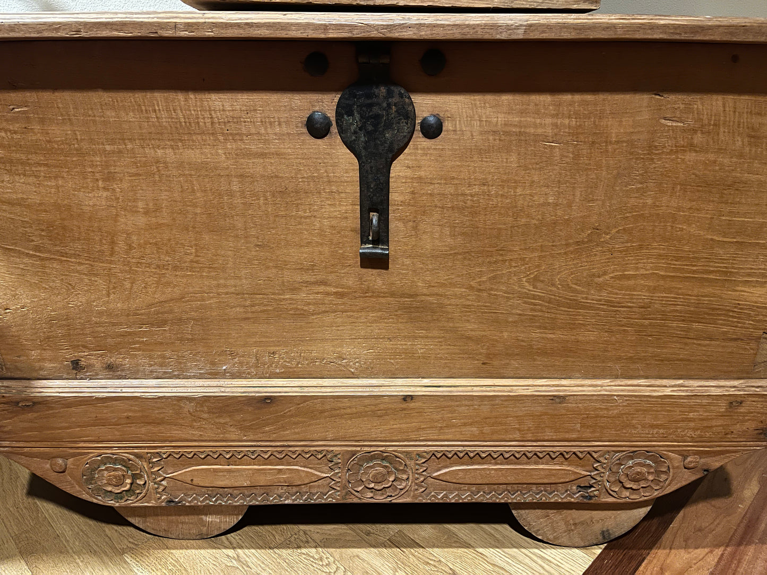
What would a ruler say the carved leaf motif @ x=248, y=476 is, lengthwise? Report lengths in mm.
192 millimetres
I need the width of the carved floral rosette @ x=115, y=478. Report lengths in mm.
79 millimetres
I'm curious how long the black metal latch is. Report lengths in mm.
214 millimetres
